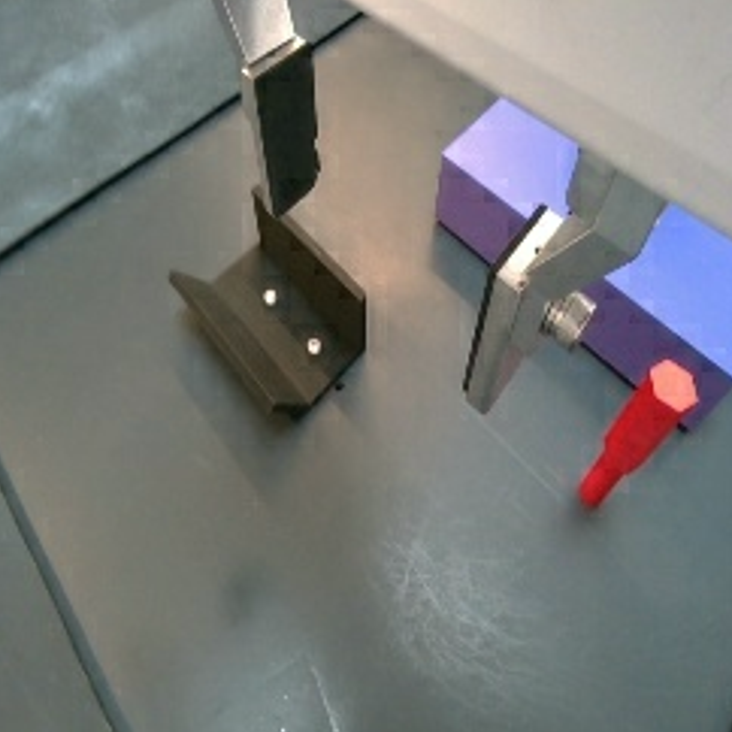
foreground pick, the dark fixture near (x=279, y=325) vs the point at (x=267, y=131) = The point at (x=267, y=131).
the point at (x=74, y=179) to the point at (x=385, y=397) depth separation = 8.3 centimetres.
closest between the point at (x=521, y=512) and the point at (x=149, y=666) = The point at (x=149, y=666).
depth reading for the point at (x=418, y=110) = 48.8 centimetres.
